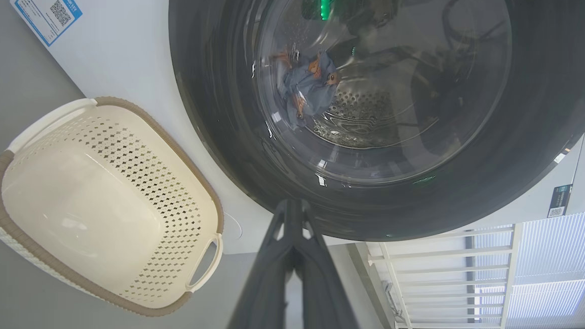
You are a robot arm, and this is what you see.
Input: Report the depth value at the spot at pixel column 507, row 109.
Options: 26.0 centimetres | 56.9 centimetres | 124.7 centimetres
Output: 26.0 centimetres
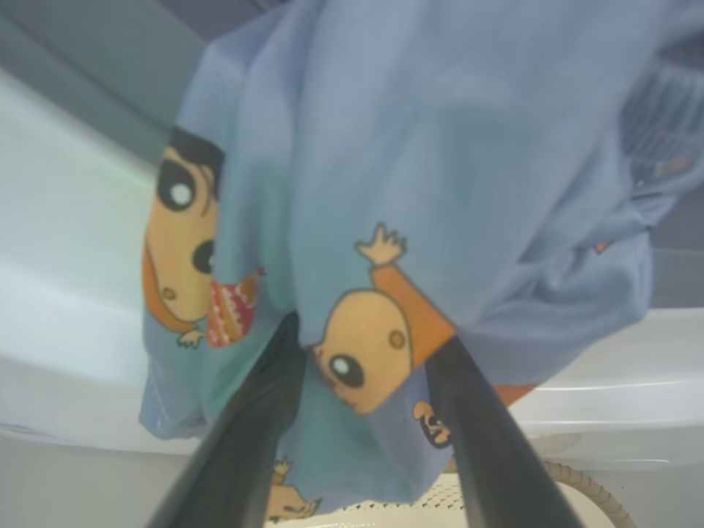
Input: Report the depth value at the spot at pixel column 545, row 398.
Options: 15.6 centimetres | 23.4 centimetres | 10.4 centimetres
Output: 15.6 centimetres
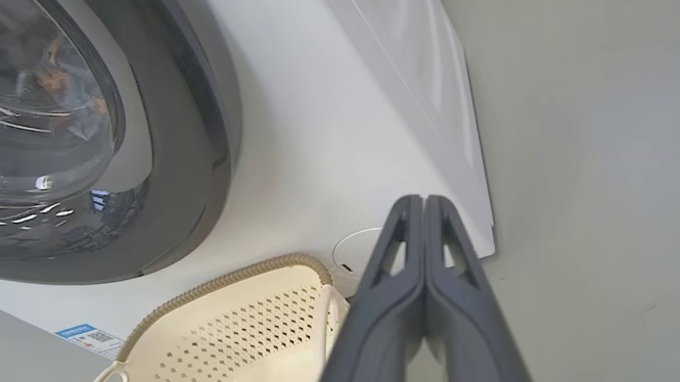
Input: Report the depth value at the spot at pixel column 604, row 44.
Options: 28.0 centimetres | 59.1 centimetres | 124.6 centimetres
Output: 59.1 centimetres
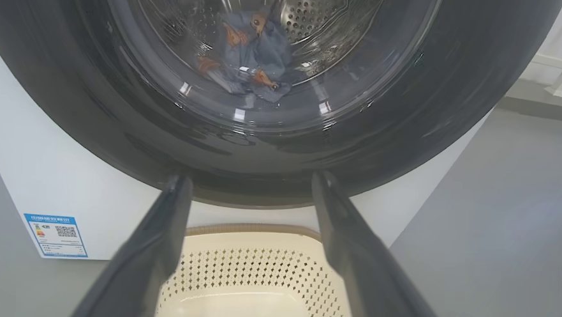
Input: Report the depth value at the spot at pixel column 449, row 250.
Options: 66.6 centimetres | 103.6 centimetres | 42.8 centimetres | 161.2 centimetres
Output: 66.6 centimetres
